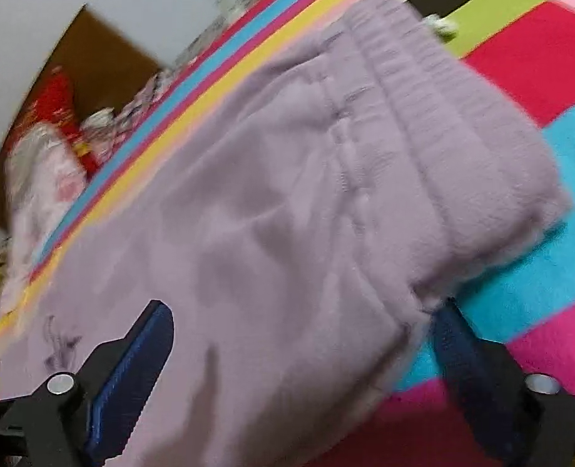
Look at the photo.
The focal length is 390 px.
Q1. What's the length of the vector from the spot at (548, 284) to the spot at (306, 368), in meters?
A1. About 0.07 m, straight-line.

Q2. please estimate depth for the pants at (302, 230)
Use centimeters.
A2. 13 cm from the camera.

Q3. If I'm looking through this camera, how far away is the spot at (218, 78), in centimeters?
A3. Maybe 36 cm.

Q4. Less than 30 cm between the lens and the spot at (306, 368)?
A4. Yep.

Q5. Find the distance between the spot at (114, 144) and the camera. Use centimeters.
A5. Around 141 cm.

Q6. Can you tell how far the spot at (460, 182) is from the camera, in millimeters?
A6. Somewhere near 96 mm.

